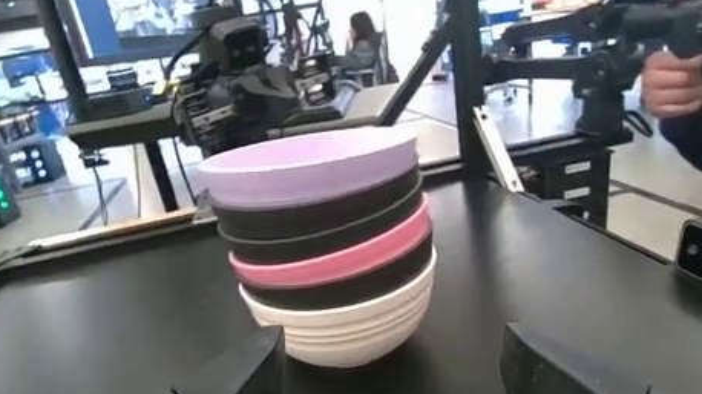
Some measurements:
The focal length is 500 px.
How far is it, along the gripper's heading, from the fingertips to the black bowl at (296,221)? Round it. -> Roughly 19 cm.
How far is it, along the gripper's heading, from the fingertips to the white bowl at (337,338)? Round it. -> Roughly 19 cm.
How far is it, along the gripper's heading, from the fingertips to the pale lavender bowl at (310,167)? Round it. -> Roughly 18 cm.
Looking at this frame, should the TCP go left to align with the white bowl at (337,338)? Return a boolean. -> True
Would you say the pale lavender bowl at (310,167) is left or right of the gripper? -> The pale lavender bowl at (310,167)? left.
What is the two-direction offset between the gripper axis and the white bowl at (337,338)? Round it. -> Go 2 cm to the left and 10 cm down.
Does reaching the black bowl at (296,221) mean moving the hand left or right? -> Left for the black bowl at (296,221).
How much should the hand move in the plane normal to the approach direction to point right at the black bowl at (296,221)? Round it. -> To center the black bowl at (296,221) on the tool axis, the gripper moves 4 cm to the left and 2 cm down.
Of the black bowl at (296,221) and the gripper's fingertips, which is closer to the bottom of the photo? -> The gripper's fingertips are nearer the bottom of the photo than the black bowl at (296,221).
